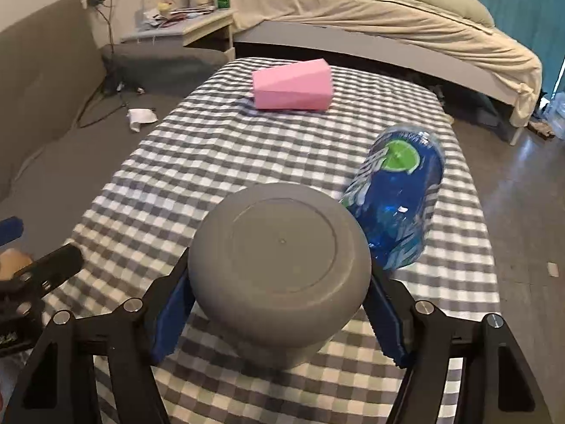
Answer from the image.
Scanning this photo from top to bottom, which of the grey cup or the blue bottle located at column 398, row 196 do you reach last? the grey cup
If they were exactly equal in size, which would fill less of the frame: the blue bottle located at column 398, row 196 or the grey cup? the blue bottle
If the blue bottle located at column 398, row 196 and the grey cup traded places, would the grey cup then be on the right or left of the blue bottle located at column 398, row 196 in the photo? right
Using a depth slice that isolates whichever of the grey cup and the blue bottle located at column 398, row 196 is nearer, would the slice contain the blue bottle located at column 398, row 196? no
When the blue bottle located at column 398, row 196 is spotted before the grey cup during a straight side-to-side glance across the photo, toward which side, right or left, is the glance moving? left
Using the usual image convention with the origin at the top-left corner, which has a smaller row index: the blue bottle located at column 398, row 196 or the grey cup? the blue bottle
